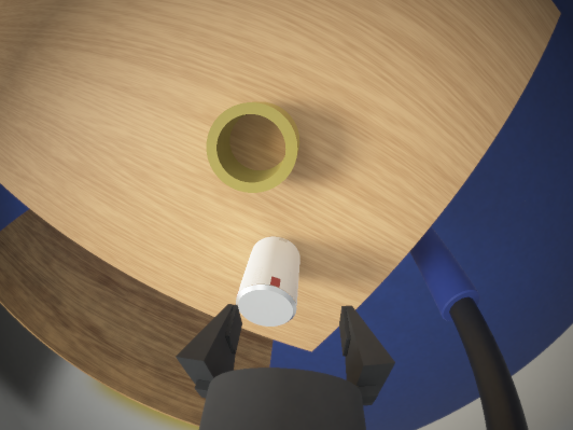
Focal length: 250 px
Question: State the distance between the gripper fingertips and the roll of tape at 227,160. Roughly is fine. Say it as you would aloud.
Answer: eight inches

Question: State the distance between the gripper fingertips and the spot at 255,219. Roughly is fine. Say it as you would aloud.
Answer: nine inches

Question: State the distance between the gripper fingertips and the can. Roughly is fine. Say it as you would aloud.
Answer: five inches

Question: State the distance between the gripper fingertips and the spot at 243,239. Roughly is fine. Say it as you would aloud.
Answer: nine inches

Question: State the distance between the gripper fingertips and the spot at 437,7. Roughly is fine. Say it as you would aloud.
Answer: fifteen inches

